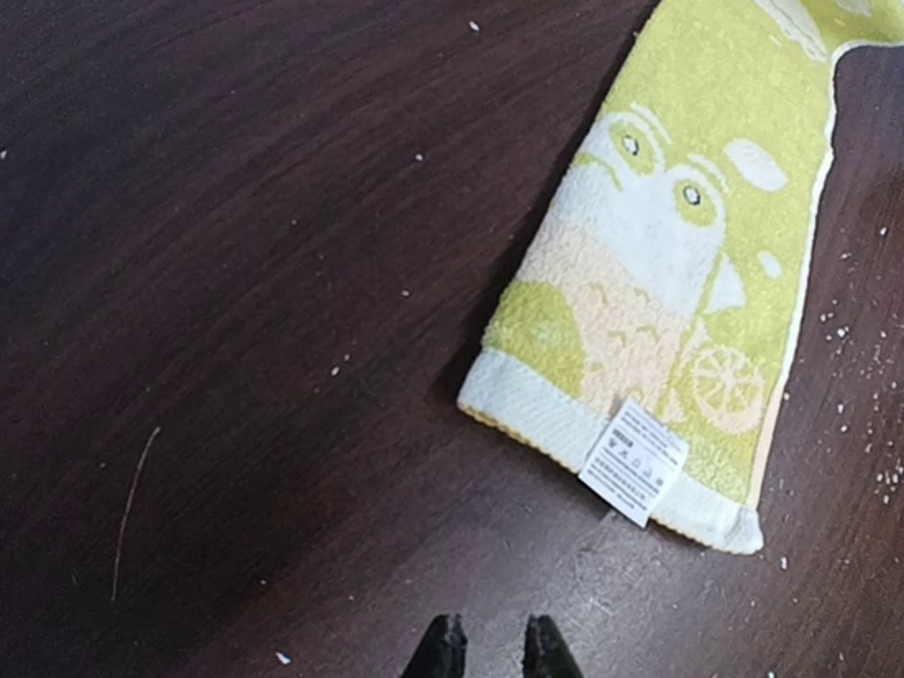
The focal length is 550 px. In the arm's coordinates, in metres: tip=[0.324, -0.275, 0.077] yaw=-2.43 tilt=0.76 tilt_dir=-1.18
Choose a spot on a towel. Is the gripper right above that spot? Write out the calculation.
Towel: pixel (657, 293)
Spot straight below the gripper: (426, 591)
Error right in the picture ≈ 0.084 m
Error up in the picture ≈ 0.106 m
Picture right, in the arm's axes = (cos(yaw), sin(yaw)) = (cos(-2.43), sin(-2.43)) = (-0.757, -0.653)
Picture up, in the arm's axes = (-sin(yaw), cos(yaw)) = (0.653, -0.757)
Move = error right · picture right + error up · picture up = 0.084 · (-0.757, -0.653) + 0.106 · (0.653, -0.757) = (0.006, -0.135) m
Target = tip + move = (0.324, -0.275) + (0.006, -0.135) = (0.330, -0.410) m
Distance to move = √(0.006² + (-0.135)²) = 0.135 m
Lined up (within 0.02 m)? 0.135 ≥ 0.02, so no
